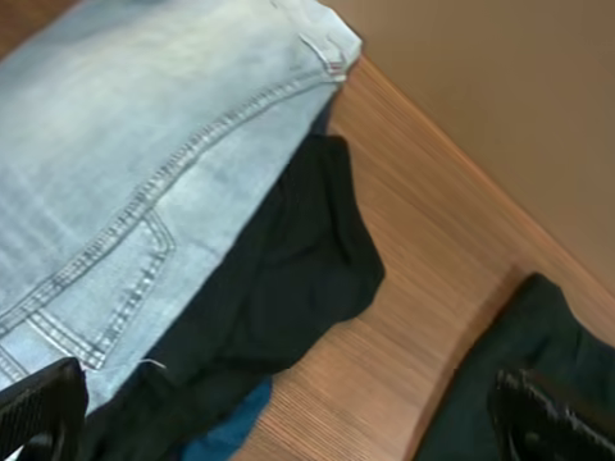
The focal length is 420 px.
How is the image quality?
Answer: The image is a little soft and blurry, but well enough lit to make things out.
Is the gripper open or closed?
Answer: Open
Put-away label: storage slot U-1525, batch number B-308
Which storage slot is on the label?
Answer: U-1525
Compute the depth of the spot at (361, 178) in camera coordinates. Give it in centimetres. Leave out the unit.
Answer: 45
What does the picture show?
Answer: Light blue denim, dark cloth and a bit of blue fabric lie on a wood-look surface, with dark gripper fingers at the bottom edges.
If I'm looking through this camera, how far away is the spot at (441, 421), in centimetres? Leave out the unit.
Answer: 44
